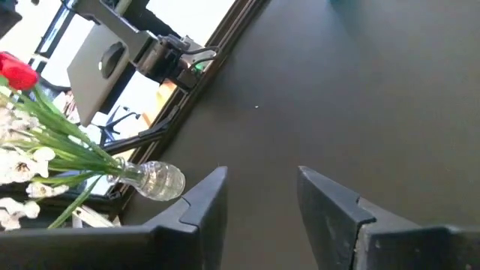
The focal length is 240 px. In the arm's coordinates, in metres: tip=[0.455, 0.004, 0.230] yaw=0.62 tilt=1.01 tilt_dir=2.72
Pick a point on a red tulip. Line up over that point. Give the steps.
Red tulip: at (17, 71)
Going straight down, the gripper lands at: (381, 224)
Offset right in the image ≈ -0.295 m
Offset up in the image ≈ 0.163 m
Image right, in the arm's axes = (cos(yaw), sin(yaw)) = (cos(0.62), sin(0.62)) = (0.814, 0.581)
Image up, in the arm's axes = (-sin(yaw), cos(yaw)) = (-0.581, 0.814)
Move = offset right × image right + offset up × image up = -0.295 × (0.814, 0.581) + 0.163 × (-0.581, 0.814) = (-0.335, -0.039) m
Goal = tip + move = (0.455, 0.004) + (-0.335, -0.039) = (0.120, -0.035) m
Distance to move = √((-0.335)² + (-0.039)²) = 0.337 m
Lined up before the move (within 0.02 m)? 0.337 ≥ 0.02, so no
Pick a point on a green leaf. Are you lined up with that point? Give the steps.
Green leaf: at (82, 197)
Going straight down, the gripper lands at: (381, 224)
Offset right in the image ≈ -0.334 m
Offset up in the image ≈ 0.040 m
Image right, in the arm's axes = (cos(yaw), sin(yaw)) = (cos(0.62), sin(0.62)) = (0.814, 0.581)
Image up, in the arm's axes = (-sin(yaw), cos(yaw)) = (-0.581, 0.814)
Move = offset right × image right + offset up × image up = -0.334 × (0.814, 0.581) + 0.040 × (-0.581, 0.814) = (-0.295, -0.161) m
Goal = tip + move = (0.455, 0.004) + (-0.295, -0.161) = (0.160, -0.157) m
Distance to move = √((-0.295)² + (-0.161)²) = 0.336 m
Lined up (within 0.02 m)? 0.336 ≥ 0.02, so no
